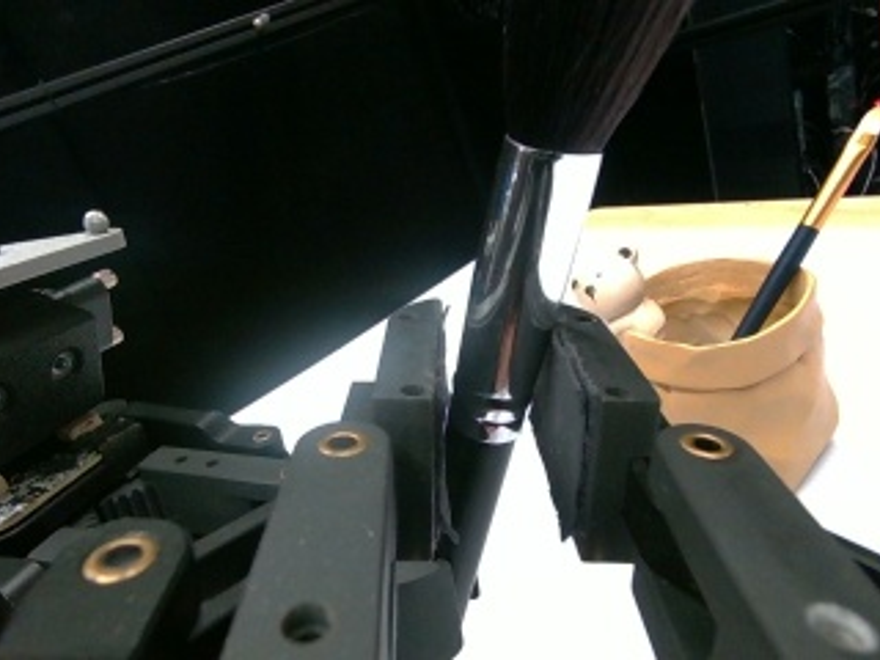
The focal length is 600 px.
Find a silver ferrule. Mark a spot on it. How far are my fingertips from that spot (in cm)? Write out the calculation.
Where the fingertips would meet: pixel (486, 364), depth ≈ 11.2 cm
Silver ferrule: pixel (543, 188), depth ≈ 7.9 cm
Forward = object depth - fingertip depth = 7.9 - 11.2 = -3.3 cm
Right of the fingertips ≈ 0.5 cm
Down from the fingertips ≈ -2.5 cm
Distance = sqrt(forward^2 + right^2 + down^2) = sqrt((-3.3)^2 + 0.5^2 + (-2.5)^2) = 4.2 cm
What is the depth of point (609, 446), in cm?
7.3
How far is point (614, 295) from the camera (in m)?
0.229
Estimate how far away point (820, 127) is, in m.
1.611
